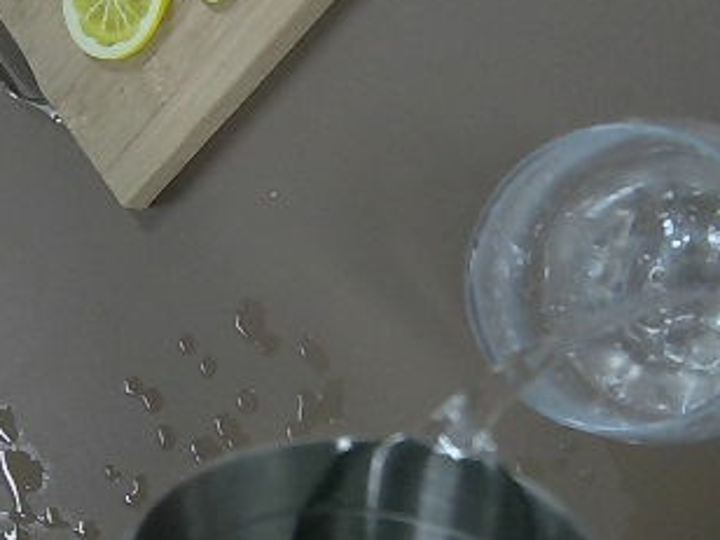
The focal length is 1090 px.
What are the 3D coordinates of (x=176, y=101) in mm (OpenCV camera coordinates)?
(-82, -75, 483)

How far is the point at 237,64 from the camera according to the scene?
1.544 ft

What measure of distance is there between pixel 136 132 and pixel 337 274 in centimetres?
11.6

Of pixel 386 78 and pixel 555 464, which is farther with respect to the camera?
pixel 386 78

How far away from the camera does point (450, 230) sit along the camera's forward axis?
17.52 inches

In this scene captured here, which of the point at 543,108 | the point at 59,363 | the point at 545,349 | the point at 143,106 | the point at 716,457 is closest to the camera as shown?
the point at 545,349

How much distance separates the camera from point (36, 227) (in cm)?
54.1

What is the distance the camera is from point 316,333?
471 millimetres

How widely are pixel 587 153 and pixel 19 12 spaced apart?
37.3 centimetres

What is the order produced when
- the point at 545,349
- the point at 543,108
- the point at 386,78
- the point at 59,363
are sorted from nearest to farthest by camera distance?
1. the point at 545,349
2. the point at 543,108
3. the point at 386,78
4. the point at 59,363

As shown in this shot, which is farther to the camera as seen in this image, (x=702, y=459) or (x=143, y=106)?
(x=143, y=106)

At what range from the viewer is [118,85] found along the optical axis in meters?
0.497

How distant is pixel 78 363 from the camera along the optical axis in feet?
1.734

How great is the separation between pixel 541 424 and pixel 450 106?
0.431ft

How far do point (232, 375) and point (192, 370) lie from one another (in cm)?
2.2

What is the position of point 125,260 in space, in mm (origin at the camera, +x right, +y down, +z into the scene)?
(-113, -5, 516)

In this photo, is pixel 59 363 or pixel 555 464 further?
pixel 59 363

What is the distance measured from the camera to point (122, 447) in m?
0.516

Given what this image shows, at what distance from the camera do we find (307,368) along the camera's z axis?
1.551 ft

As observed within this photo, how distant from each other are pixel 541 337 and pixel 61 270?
1.159ft

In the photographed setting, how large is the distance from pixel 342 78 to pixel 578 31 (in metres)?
0.100

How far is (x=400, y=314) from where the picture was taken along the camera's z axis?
454 millimetres

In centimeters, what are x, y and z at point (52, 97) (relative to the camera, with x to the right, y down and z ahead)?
(-14.7, -8.3, 51.5)
